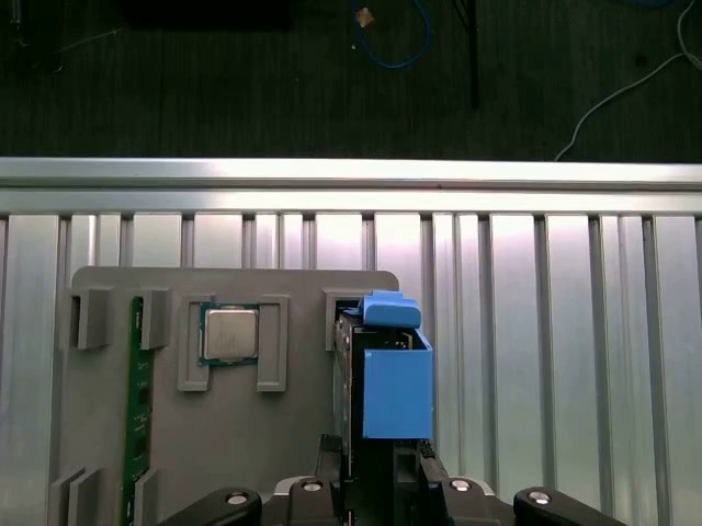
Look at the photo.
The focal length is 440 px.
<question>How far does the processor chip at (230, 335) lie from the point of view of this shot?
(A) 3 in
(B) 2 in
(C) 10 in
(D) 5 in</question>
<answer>C</answer>
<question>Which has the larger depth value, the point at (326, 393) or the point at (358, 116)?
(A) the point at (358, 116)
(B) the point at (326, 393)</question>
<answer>A</answer>
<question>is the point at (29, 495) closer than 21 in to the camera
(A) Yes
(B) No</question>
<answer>A</answer>
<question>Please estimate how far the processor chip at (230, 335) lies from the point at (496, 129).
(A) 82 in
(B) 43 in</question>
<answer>B</answer>
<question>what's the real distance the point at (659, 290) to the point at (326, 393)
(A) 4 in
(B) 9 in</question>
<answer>B</answer>
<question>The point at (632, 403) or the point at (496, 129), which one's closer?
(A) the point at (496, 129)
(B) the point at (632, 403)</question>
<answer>B</answer>
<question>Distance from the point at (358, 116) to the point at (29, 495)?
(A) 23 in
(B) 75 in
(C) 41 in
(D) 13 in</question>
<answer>C</answer>
